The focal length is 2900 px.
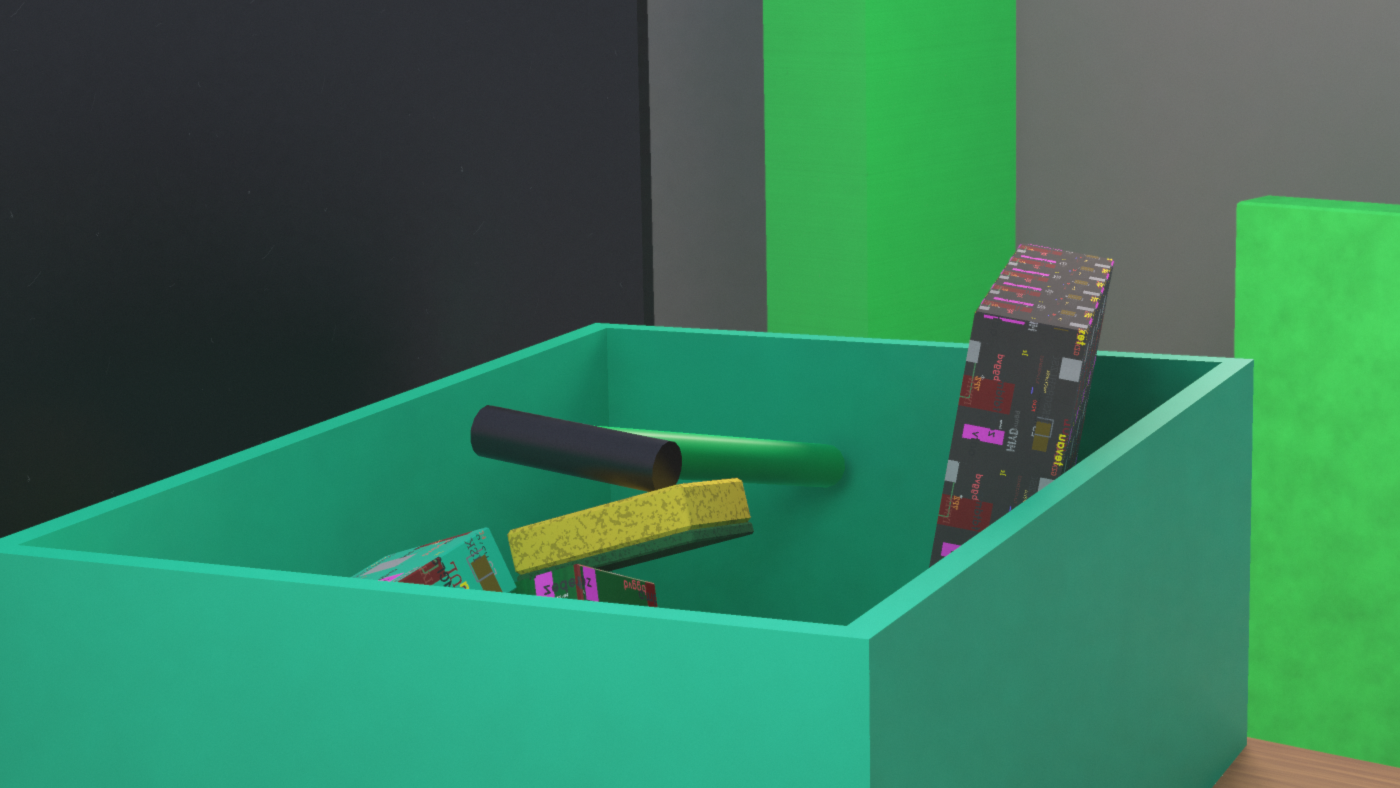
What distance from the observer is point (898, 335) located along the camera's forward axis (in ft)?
14.311

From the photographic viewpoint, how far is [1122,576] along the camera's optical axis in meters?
1.365

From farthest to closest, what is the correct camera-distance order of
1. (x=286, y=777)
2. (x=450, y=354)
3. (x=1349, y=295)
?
(x=1349, y=295), (x=450, y=354), (x=286, y=777)

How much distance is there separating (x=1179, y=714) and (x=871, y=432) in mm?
279

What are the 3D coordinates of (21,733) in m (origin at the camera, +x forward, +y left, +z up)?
(1.216, 0.284, -0.142)

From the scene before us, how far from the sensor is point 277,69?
5.601ft

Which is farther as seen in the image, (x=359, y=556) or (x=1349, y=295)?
(x=1349, y=295)

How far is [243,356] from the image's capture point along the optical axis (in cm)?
171.9

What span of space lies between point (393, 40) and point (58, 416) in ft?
1.008

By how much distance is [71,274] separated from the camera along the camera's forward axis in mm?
1643

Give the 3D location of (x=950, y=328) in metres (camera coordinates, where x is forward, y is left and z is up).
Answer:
(4.466, -0.385, 0.101)

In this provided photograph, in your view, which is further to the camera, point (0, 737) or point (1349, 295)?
point (1349, 295)

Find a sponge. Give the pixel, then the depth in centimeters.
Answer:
(634, 529), 137.7 centimeters

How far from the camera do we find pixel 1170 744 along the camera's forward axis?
1.469 m

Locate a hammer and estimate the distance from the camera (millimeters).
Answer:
(648, 454), 1409 millimeters

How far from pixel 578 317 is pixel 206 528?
0.554m

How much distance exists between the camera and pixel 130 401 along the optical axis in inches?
66.02

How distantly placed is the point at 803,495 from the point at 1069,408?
1.275 feet

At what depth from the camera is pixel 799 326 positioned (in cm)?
438.2
